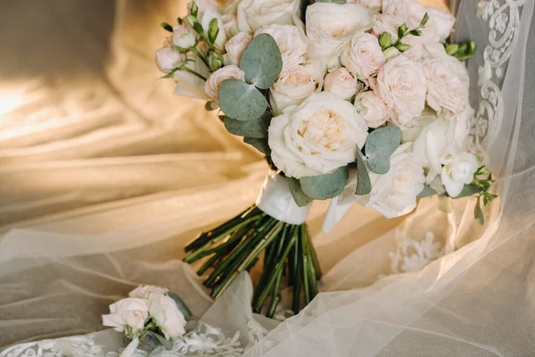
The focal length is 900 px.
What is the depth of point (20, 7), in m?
1.24
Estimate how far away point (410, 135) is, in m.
0.81
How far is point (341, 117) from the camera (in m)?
0.75
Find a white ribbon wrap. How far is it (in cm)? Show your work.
Location: (280, 201)
Opposite edges: (264, 181), (301, 223)
Size in the image = sqrt((301 - 264)^2 + (223 - 181)^2) = 56 px
True size ≈ 5.6 cm
Depth = focal length * true size / size in the image = 900 * 5.6 / 56 = 90.0 cm
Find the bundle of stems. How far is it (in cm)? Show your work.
Location: (248, 252)
Opposite edges: (193, 241), (319, 275)
Size in the image = sqrt((319 - 193)^2 + (275 - 241)^2) = 131 px
True size ≈ 13.6 cm
Depth = focal length * true size / size in the image = 900 * 13.6 / 131 = 93.4 cm
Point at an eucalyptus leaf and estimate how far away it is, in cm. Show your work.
Location: (261, 62)
Opposite edges: (260, 88), (263, 34)
Size in the image = sqrt((263 - 260)^2 + (88 - 34)^2) = 54 px
True size ≈ 4.6 cm
Depth = focal length * true size / size in the image = 900 * 4.6 / 54 = 76.7 cm
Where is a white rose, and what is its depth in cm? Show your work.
Location: (316, 136)
Opposite edges: (271, 154), (361, 118)
Size in the image = sqrt((361 - 271)^2 + (154 - 118)^2) = 97 px
True size ≈ 8.1 cm
Depth = focal length * true size / size in the image = 900 * 8.1 / 97 = 75.2 cm
